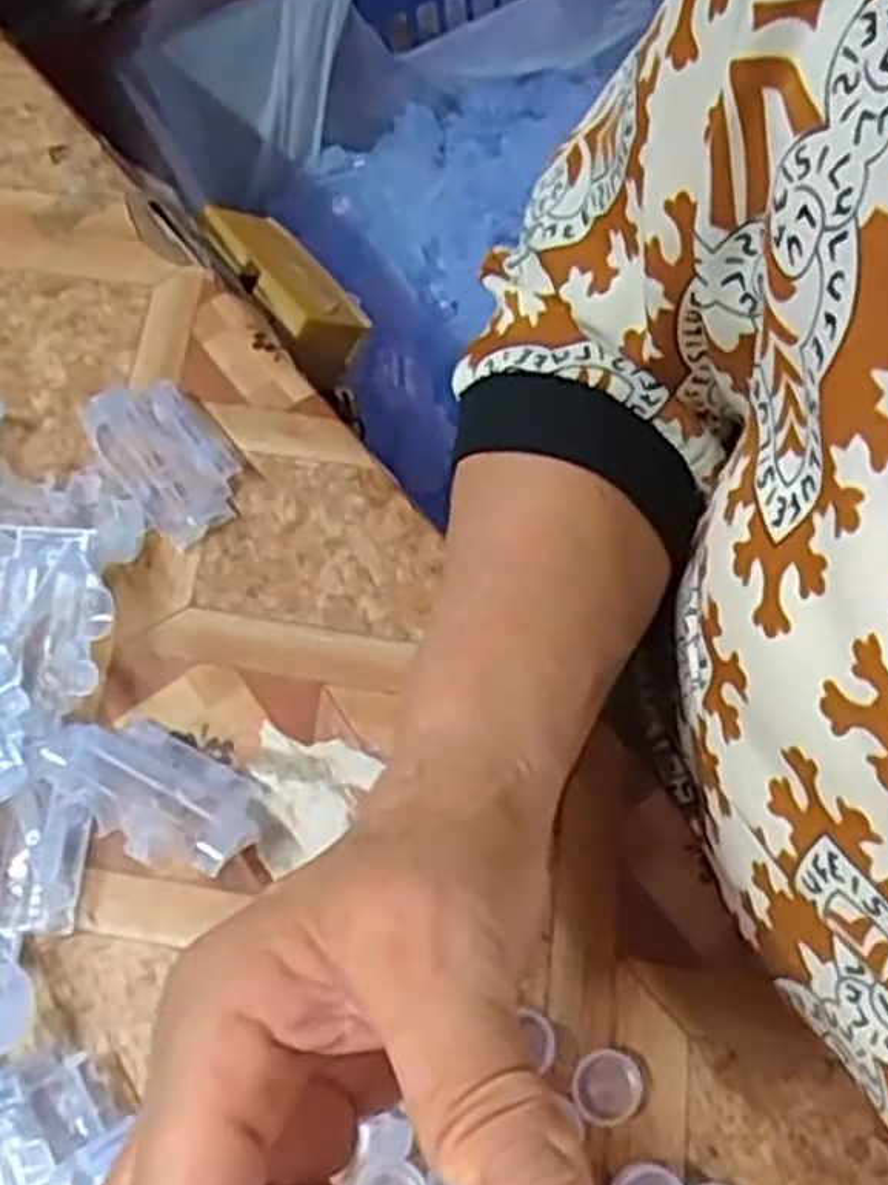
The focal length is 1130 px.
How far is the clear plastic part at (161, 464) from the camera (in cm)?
42.1
